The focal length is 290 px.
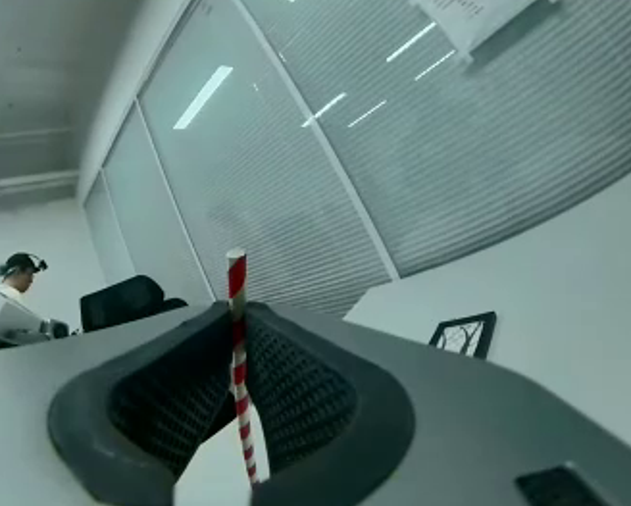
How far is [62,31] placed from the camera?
1.424 m

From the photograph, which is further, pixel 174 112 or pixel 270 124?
pixel 174 112

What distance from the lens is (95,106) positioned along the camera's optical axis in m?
1.933

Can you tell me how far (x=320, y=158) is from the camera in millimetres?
1056

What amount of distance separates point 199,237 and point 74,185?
271.1 cm

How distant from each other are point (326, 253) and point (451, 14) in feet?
3.043

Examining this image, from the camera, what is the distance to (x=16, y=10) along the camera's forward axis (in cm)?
97.2

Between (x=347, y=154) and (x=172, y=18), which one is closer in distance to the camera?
(x=347, y=154)

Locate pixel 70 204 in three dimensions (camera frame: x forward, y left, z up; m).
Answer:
(2.785, 3.002, 0.412)

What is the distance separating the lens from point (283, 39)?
0.930 metres

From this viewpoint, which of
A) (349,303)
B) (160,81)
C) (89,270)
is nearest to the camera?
(349,303)

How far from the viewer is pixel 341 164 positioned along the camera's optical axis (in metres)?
1.026

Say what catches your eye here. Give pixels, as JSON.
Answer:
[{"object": "straw", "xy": [239, 370]}]

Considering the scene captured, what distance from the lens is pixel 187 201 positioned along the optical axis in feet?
5.184

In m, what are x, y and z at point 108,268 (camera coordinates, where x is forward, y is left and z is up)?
(2.763, 2.222, -0.300)

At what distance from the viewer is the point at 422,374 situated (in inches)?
3.23

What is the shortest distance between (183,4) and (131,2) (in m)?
0.759

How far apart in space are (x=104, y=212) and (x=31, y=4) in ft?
6.934
